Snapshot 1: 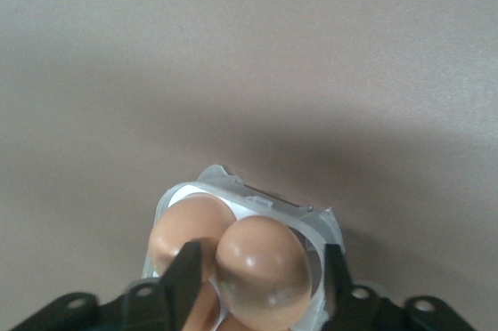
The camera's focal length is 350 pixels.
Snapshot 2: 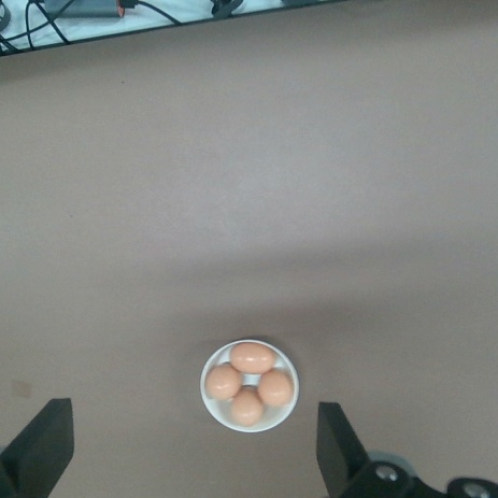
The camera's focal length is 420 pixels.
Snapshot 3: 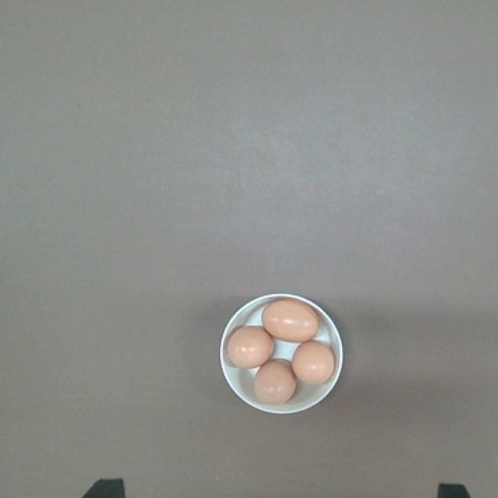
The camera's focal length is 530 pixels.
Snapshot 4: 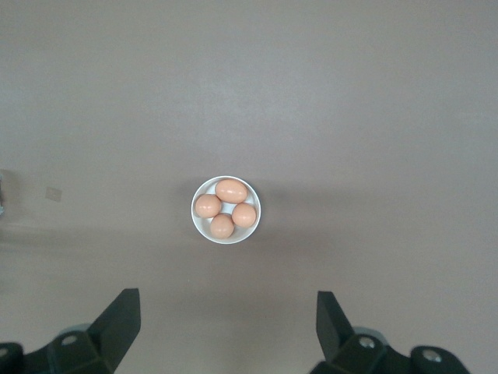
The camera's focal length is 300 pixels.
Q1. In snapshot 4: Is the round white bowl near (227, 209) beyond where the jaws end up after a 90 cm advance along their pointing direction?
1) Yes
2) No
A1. 2

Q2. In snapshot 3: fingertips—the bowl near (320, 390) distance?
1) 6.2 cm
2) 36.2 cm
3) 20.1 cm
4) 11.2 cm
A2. 2

